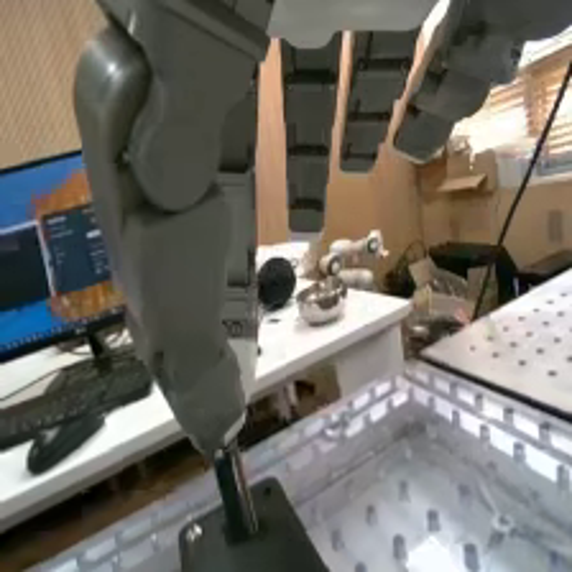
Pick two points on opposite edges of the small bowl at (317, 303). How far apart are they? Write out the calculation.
Physical size ≈ 10.8 cm
Edge pixels: (299, 311), (347, 292)
Apparent size = sqrt((347 - 299)^2 + (311 - 292)^2) = 52 px
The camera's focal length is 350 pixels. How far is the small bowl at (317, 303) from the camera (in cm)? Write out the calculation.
Distance from the camera = focal length * physical size / apparent size = 350 * 10.8 / 52 = 72.7 cm
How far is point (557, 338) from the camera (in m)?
0.33
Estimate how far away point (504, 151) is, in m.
2.58
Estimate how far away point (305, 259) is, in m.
1.12
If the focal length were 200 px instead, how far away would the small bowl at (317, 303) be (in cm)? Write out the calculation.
Distance from the camera = focal length * physical size / apparent size = 200 * 10.8 / 52 = 41.5 cm
